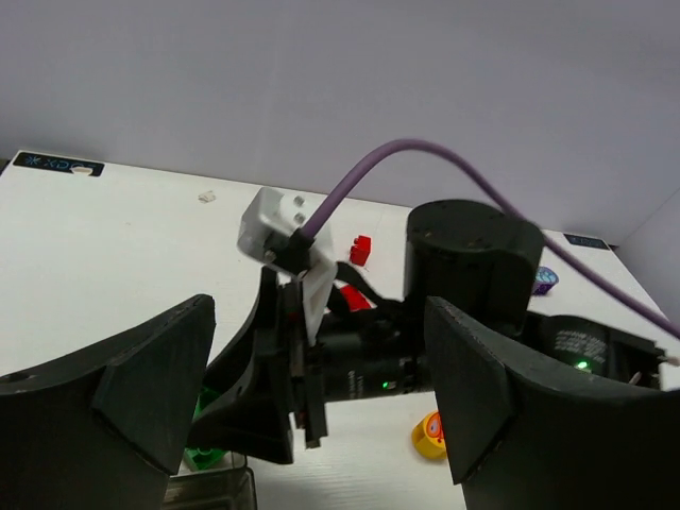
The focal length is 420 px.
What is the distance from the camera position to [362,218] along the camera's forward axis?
27.89 inches

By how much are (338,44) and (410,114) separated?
15.5 centimetres

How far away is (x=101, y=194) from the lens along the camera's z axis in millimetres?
581

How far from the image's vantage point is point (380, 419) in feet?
1.52

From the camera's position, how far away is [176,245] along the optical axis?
0.56m

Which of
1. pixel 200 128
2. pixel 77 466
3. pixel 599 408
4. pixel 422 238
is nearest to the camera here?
pixel 599 408

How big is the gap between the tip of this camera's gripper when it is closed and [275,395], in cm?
10.5

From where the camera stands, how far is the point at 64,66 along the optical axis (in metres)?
0.52

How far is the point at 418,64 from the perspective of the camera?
0.58 meters

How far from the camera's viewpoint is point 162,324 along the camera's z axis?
0.11 m

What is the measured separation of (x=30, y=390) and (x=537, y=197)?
861 mm

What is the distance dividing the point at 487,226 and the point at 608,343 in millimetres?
101

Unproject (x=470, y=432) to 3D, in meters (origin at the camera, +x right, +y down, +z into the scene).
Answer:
(0.033, 0.041, 0.098)

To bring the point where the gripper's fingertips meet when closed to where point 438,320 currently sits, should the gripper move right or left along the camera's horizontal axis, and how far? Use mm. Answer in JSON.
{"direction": "right", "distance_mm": 38}

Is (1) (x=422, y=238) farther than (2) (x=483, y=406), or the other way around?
(1) (x=422, y=238)

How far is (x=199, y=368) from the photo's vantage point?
134mm

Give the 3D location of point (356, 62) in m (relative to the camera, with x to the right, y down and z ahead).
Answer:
(0.033, -0.269, 0.568)

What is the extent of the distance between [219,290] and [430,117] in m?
0.41

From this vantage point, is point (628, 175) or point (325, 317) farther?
point (628, 175)

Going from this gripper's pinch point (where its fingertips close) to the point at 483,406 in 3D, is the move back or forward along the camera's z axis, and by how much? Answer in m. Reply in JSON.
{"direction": "back", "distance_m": 0.060}

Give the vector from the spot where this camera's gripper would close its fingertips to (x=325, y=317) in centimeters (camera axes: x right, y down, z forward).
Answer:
(0.1, 2.0, 11.3)

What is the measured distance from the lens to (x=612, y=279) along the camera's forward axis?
0.80 m

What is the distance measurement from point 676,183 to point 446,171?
1.594 ft

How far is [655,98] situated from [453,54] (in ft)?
1.20

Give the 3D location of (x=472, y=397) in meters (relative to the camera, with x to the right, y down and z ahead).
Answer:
(0.033, 0.032, 0.096)

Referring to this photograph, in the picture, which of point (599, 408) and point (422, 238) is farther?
point (422, 238)

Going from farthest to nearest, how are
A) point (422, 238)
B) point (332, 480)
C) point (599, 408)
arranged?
point (332, 480) → point (422, 238) → point (599, 408)
